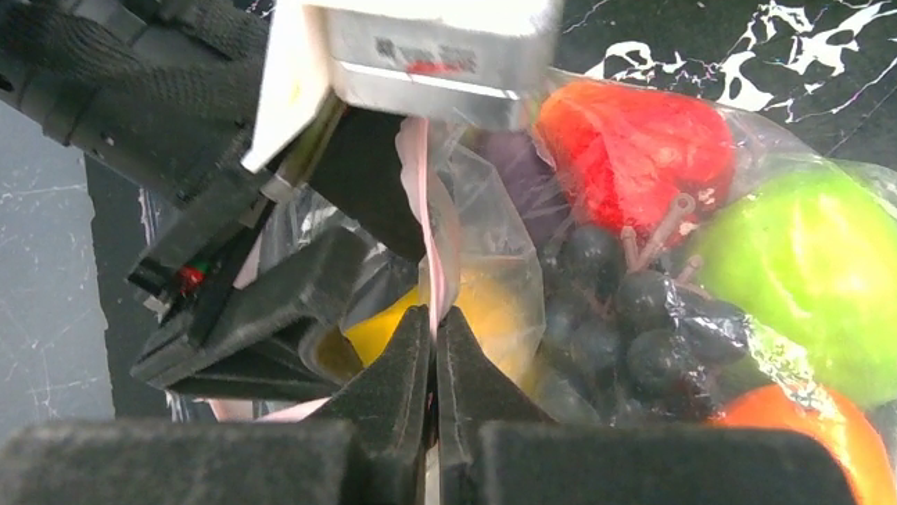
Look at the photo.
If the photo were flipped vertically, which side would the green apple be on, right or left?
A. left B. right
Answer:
B
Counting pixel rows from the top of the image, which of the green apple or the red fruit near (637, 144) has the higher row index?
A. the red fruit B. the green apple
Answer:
B
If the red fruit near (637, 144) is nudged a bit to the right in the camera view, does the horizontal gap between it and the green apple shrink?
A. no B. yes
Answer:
B
